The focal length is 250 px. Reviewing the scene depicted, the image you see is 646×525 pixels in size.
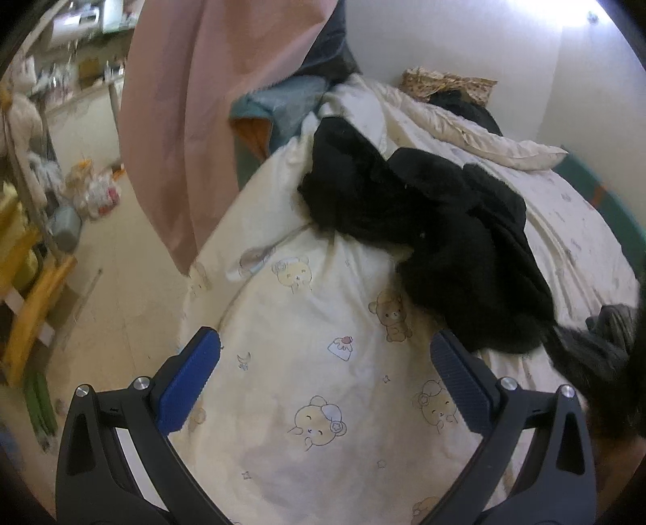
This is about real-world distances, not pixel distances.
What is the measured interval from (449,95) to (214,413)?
5.280 ft

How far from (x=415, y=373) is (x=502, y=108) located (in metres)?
1.681

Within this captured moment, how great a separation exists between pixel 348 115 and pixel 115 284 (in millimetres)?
1153

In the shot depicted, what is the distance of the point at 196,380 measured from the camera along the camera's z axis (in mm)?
83

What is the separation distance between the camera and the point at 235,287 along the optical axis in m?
0.306

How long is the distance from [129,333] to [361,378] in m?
0.920

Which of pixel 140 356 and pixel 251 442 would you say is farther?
pixel 140 356

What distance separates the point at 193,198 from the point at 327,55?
60.0 centimetres

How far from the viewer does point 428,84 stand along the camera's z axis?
101.1 centimetres

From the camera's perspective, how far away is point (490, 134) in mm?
785

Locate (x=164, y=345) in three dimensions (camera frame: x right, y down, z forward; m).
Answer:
(-0.557, 0.300, 0.702)

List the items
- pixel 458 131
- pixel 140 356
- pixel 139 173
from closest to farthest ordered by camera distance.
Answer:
pixel 139 173
pixel 140 356
pixel 458 131

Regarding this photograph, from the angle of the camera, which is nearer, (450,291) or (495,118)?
(450,291)

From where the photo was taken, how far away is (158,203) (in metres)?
0.545

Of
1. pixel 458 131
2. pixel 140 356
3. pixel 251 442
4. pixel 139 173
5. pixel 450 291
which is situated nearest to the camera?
pixel 251 442

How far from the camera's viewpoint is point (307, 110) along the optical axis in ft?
1.461

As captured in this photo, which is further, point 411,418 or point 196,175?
point 196,175

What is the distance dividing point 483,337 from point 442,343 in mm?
189

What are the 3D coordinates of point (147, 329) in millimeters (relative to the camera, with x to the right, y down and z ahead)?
(-653, 260, 731)

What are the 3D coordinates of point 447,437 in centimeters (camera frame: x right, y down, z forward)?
(13.9, 20.0, 20.1)

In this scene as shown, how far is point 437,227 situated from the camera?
0.308 m

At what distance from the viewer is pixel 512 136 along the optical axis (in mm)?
1145

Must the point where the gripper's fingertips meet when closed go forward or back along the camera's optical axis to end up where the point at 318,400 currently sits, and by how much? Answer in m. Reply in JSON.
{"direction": "forward", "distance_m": 0.092}

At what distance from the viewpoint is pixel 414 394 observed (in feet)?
0.776

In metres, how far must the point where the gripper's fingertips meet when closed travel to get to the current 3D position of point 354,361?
0.152

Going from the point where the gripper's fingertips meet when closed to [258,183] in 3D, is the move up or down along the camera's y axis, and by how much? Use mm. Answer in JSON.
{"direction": "up", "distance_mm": 139}

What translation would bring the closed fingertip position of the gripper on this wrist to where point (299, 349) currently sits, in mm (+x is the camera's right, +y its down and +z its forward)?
(-26, 63, 128)
